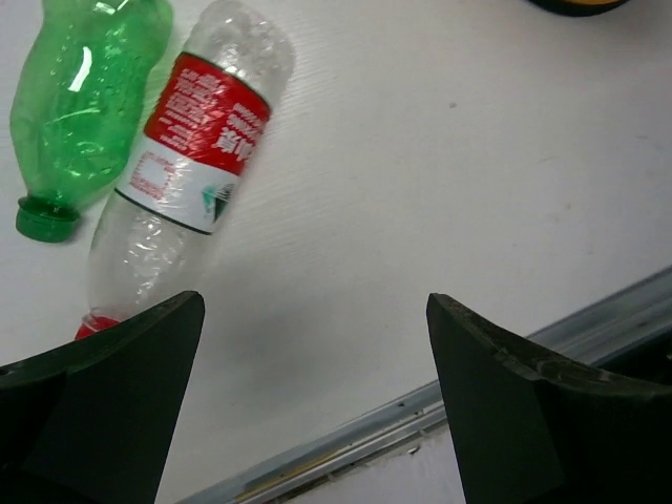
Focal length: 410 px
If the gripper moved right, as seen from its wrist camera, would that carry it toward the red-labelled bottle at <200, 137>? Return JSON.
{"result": "no"}
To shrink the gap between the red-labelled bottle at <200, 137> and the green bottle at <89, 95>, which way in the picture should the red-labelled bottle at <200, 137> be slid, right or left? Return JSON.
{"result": "left"}
